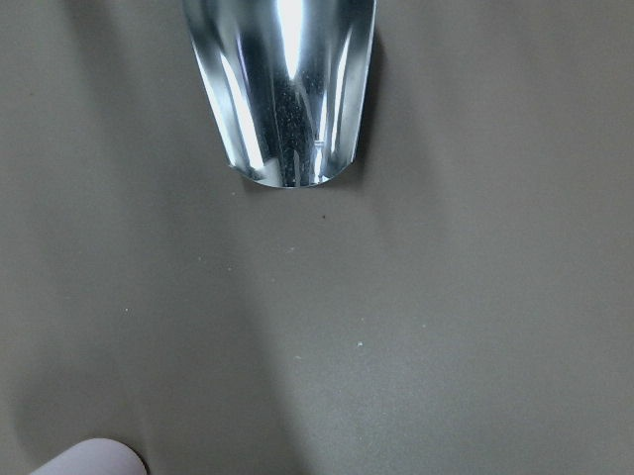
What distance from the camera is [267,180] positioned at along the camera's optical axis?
262mm

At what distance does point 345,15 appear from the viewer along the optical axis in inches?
9.17

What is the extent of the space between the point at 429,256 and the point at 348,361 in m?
0.08

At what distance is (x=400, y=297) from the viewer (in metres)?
0.28

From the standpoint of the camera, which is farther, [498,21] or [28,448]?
[28,448]

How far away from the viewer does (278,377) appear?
0.28m

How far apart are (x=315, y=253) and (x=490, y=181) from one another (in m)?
0.11

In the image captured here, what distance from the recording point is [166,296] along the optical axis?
0.910 ft

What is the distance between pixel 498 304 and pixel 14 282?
29.3 centimetres

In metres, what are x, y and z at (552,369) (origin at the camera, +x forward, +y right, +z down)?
(0.277, 0.141, 0.081)

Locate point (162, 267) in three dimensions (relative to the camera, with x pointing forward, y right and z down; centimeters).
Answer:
(27.6, -9.4, 1.9)

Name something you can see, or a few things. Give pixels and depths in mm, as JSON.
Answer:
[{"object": "metal scoop", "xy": [282, 89], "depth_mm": 247}]

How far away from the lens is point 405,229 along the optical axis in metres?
0.27

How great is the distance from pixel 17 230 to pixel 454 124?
26.9cm

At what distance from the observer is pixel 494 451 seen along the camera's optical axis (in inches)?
11.03

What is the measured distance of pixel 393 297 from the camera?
27.5 centimetres
